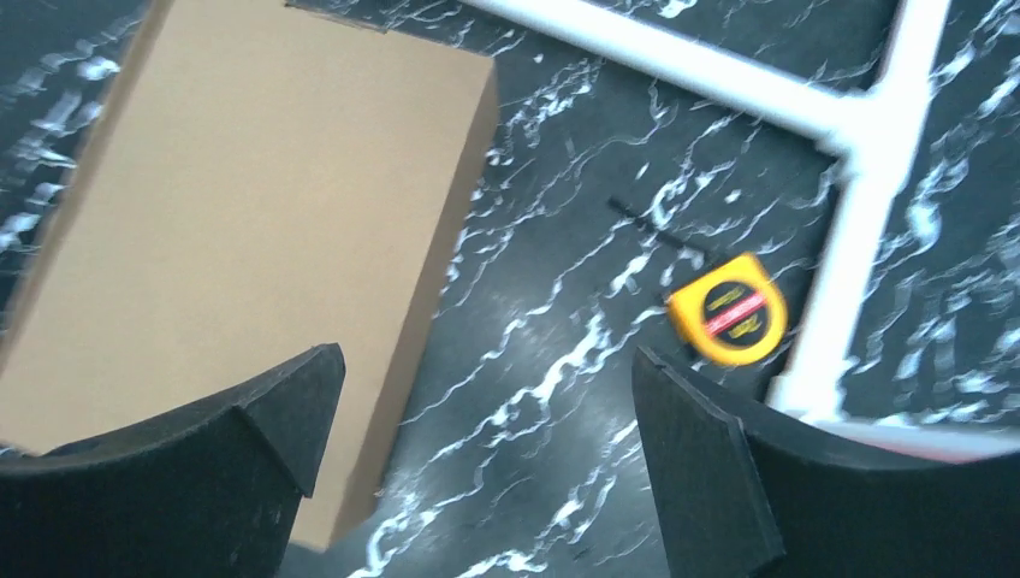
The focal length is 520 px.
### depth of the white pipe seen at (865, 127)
roughly 31.0 cm

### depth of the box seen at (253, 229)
roughly 26.3 cm

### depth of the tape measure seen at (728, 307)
roughly 29.8 cm

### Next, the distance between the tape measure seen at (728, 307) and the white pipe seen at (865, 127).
roughly 14.0 cm

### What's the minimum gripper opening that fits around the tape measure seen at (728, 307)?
roughly 6.0 cm

